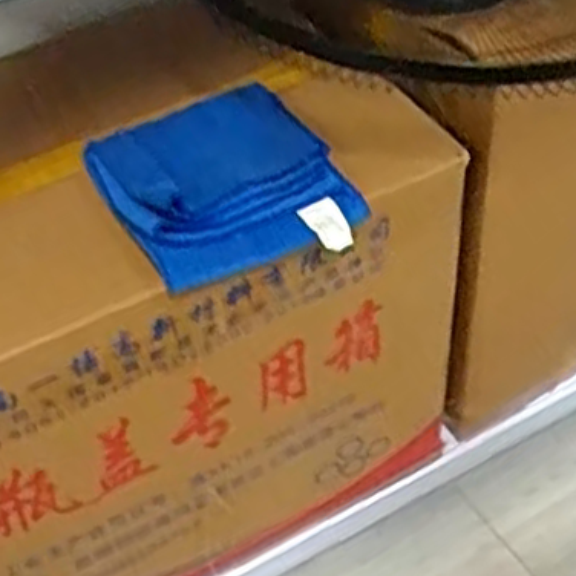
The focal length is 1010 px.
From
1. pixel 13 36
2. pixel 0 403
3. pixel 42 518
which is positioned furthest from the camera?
pixel 13 36

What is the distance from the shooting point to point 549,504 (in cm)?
133.3

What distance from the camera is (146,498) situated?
0.940m

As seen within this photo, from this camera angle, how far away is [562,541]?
4.275 ft

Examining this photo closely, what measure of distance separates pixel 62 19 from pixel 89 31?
0.120 ft

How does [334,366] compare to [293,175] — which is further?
[334,366]

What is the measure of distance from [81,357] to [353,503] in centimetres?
48.6

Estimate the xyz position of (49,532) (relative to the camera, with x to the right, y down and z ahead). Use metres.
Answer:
(-0.210, 0.214, 0.901)

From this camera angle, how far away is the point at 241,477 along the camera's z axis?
0.991m

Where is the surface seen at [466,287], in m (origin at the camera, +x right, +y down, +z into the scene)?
(0.175, -0.002, 1.005)

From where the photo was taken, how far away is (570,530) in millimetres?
1312

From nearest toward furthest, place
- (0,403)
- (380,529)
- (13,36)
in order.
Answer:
(0,403)
(13,36)
(380,529)

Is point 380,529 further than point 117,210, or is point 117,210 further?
point 380,529

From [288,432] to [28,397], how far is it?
0.995 feet

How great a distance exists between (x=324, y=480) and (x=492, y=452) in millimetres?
293

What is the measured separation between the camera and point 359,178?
0.916m

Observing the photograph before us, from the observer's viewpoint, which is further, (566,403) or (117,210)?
(566,403)

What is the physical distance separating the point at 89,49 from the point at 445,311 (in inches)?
17.21

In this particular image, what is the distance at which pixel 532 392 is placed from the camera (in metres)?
1.250

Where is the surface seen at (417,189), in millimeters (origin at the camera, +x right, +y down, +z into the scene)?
(109, -84, 855)

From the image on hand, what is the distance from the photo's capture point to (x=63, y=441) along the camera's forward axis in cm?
83.6

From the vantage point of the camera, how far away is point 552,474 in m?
1.354

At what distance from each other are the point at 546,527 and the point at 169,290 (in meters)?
0.734
